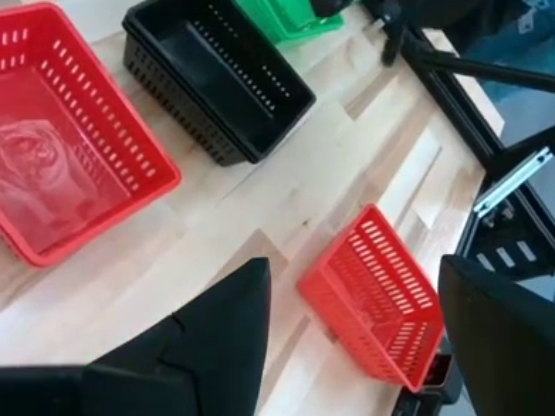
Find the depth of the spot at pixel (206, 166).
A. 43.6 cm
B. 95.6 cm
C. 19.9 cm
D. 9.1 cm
A. 43.6 cm
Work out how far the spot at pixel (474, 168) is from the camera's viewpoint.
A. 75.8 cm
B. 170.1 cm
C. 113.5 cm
A. 75.8 cm
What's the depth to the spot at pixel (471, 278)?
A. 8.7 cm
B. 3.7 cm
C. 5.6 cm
A. 8.7 cm
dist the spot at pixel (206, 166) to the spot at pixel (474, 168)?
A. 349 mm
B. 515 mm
B. 515 mm
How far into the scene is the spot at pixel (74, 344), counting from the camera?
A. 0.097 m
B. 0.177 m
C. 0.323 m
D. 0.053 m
C. 0.323 m
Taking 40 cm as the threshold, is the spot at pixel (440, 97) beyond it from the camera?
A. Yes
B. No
A. Yes
